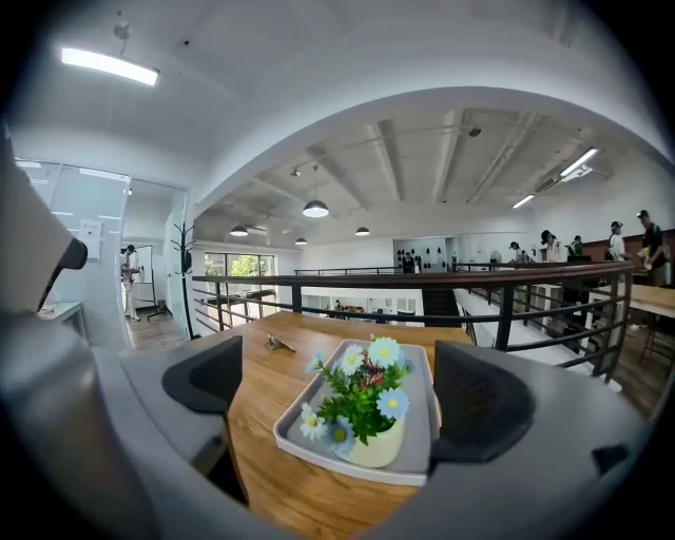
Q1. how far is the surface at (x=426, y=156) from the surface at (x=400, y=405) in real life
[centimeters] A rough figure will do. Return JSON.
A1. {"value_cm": 496}

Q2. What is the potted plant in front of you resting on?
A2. The potted plant is resting on a grey tray.

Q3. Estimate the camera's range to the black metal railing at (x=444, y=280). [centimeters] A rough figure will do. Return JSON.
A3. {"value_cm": 72}

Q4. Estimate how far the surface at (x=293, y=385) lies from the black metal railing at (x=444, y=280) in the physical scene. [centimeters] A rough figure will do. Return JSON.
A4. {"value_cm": 79}

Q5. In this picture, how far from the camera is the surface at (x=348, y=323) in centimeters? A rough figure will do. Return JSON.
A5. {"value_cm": 77}

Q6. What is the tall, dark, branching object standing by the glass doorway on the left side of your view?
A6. It is a black coat stand.

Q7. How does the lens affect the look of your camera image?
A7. Wide fisheye distortion with dark corners.

